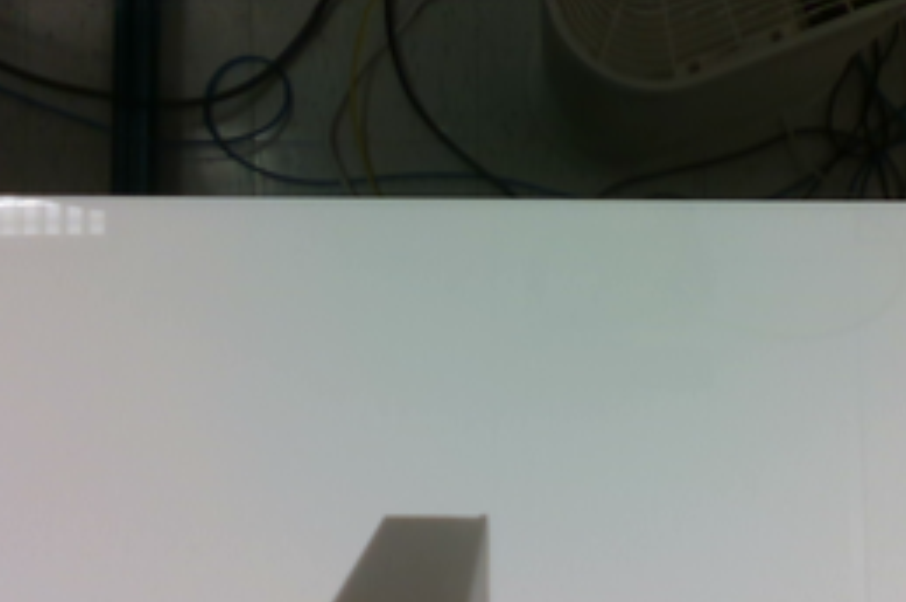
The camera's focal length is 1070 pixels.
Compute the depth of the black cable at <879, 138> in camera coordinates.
1.395m
